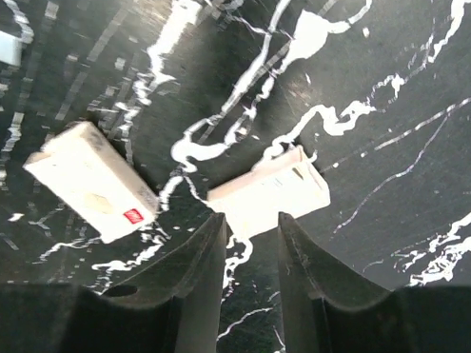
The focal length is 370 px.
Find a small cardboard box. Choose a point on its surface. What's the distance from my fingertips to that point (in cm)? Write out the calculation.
Where the fingertips would meet: pixel (250, 221), depth ≈ 14.9 cm
Small cardboard box: pixel (77, 164), depth ≈ 16.2 cm
Forward = object depth − fingertip depth = 16.2 − 14.9 = 1.3 cm
Right of the fingertips ≈ -7.6 cm
Down from the fingertips ≈ -2.3 cm
Straight-line distance = √(forward² + right² + down²) = √(1.3² + (-7.6)² + (-2.3)²) = 8.0 cm
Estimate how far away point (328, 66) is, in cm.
15.7
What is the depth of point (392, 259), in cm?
23.6
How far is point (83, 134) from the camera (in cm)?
16.0
